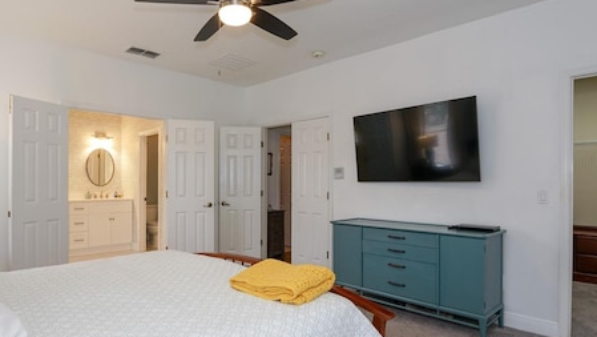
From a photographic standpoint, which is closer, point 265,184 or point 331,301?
point 331,301

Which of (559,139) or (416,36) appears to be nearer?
(559,139)

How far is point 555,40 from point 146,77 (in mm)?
4141

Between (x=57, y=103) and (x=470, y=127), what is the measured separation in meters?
4.08

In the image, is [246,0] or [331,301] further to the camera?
[246,0]

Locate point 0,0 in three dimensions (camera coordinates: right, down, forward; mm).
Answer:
(-2376, -1332, 2875)

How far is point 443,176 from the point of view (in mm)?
3597

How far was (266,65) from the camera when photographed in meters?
4.67

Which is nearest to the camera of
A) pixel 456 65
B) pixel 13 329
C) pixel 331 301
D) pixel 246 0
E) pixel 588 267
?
pixel 13 329

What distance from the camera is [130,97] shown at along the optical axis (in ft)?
14.6

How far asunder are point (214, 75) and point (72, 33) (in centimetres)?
181

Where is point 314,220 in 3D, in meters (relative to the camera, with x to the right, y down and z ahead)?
(0.18, 0.66, 4.79)

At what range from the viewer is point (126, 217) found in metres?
6.40

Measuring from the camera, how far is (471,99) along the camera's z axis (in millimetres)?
3432

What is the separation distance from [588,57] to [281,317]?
120 inches

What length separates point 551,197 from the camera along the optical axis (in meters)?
3.17

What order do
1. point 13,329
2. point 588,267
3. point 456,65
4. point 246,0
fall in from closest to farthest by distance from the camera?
point 13,329 < point 246,0 < point 456,65 < point 588,267

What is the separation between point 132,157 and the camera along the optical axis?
6560mm

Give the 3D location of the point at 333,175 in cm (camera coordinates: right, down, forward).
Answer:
(40, 9, 460)

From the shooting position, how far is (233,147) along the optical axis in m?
5.24

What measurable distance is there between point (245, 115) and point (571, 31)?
3.87 meters

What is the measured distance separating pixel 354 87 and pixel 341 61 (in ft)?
1.20

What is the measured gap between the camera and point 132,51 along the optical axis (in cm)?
408
